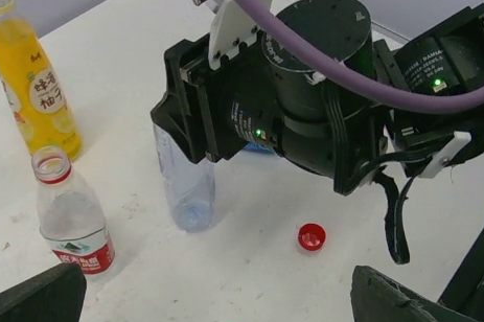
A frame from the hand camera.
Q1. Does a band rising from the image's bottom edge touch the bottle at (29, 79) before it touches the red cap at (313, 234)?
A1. no

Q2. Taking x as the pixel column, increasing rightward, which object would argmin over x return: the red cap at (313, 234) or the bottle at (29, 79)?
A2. the bottle

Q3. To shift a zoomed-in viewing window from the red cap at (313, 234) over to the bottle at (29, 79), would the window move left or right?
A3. left

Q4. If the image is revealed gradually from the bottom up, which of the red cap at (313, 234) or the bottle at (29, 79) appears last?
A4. the bottle

